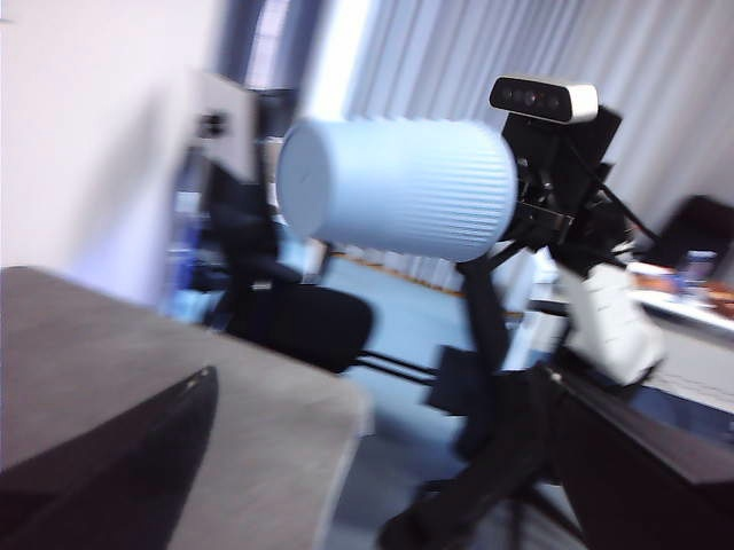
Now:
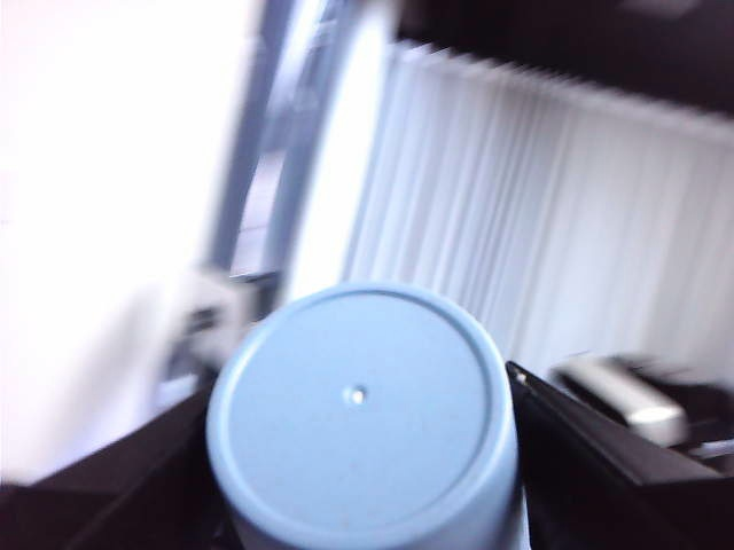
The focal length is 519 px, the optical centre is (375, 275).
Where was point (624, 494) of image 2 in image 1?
on the gripper
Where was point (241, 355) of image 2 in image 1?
moved
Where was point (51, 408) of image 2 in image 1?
[85, 198]
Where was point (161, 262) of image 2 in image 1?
[168, 59]
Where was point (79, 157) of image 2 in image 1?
out of view
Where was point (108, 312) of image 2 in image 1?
[123, 108]
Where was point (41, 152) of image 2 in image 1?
out of view
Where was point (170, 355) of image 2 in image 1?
[189, 156]
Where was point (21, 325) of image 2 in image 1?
[43, 117]
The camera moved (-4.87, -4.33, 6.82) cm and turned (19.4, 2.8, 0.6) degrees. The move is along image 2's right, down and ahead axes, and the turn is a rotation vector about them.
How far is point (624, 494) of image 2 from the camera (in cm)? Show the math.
In image 1: it moves with the camera, so can't triangulate
Estimated depth ≈ 8.1 cm
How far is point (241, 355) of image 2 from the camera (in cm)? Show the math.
In image 1: it moved, so can't triangulate
Estimated depth ≈ 10.5 cm
